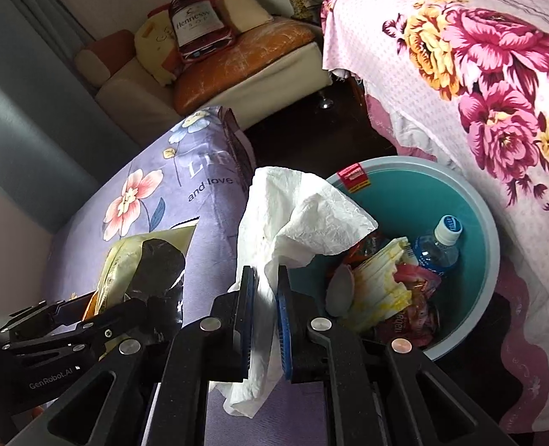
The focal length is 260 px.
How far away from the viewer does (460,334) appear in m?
0.156

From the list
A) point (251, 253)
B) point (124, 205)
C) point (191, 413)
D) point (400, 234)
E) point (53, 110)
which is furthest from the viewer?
point (53, 110)

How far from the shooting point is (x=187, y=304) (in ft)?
0.774

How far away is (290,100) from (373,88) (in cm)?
59.2

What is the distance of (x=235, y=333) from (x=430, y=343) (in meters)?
0.309

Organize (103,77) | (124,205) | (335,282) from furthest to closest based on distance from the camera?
1. (103,77)
2. (124,205)
3. (335,282)

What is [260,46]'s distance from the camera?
0.860 metres

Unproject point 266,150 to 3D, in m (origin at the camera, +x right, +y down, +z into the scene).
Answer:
(-0.037, -0.330, 1.155)

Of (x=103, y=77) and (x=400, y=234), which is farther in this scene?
(x=103, y=77)

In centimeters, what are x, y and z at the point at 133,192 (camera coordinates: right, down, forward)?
(-25.7, -5.3, 42.4)

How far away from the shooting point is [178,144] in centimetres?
44.4

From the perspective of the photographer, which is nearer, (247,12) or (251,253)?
(251,253)

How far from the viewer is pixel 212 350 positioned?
0.071 metres

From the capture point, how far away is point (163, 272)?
15.7 cm

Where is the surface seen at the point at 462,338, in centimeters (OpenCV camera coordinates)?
(15.1, 9.4, 15.3)

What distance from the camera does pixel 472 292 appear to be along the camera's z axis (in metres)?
0.205

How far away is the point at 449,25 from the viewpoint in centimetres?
19.0

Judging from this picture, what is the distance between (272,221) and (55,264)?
2.131 ft

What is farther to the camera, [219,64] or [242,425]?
[219,64]

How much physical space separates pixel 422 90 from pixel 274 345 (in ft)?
1.257

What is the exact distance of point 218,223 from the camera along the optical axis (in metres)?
0.276

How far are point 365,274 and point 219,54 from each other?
111.1cm

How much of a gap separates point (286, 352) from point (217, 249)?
193mm
